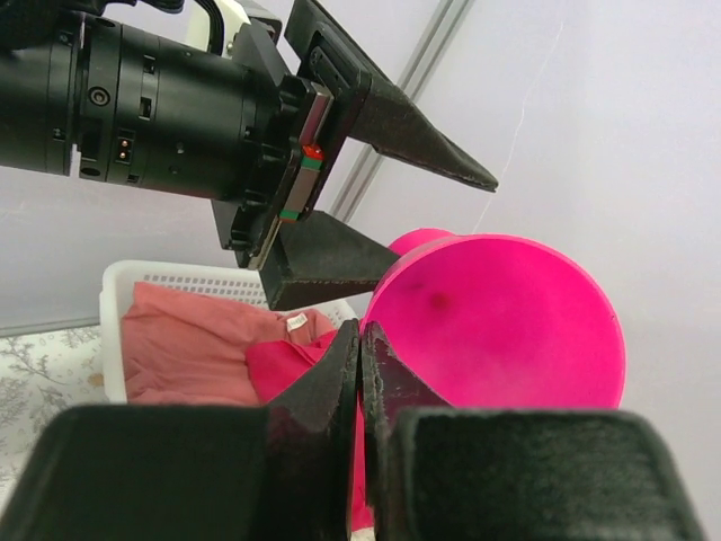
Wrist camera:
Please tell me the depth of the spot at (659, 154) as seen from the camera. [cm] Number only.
48.3
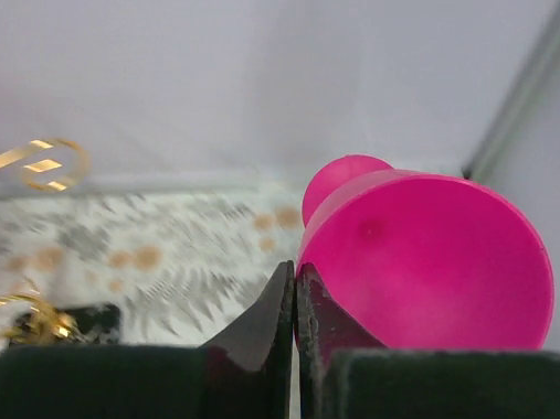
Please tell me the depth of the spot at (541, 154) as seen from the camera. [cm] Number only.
53.3
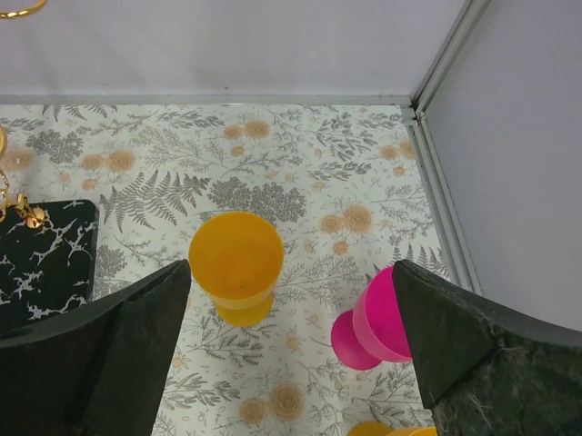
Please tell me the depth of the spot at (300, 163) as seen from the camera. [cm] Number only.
56.4
